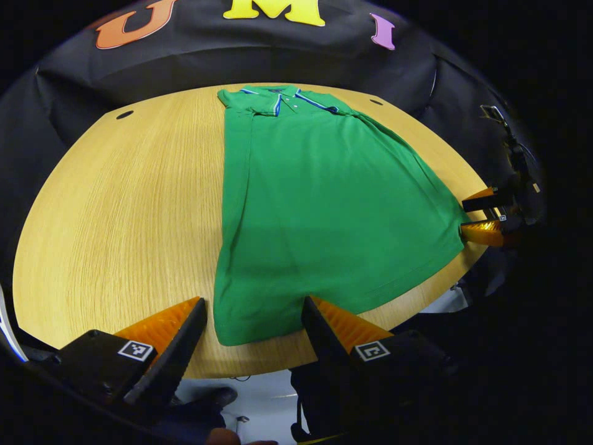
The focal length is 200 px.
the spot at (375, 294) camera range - 5.8 in
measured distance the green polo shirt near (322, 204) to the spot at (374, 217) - 2.2 in
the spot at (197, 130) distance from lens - 9.9 in
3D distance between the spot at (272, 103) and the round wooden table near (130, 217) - 14.0 in
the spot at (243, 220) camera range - 6.4 in
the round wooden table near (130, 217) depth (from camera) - 5.7 in
